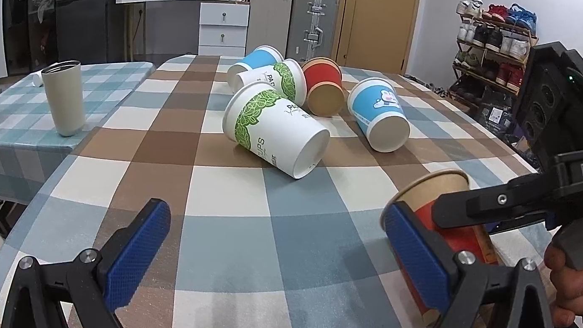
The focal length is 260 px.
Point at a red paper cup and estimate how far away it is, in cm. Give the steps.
Location: (322, 73)
Opposite edges: (308, 88), (341, 85)
Span in pixels = √((341 − 308)² + (88 − 85)²) = 33 px
True span ≈ 5.6 cm
Distance = focal length × true span / span in pixels = 260 × 5.6 / 33 = 44.1 cm
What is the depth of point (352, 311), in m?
0.146
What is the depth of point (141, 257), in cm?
9.2
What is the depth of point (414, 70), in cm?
307.0
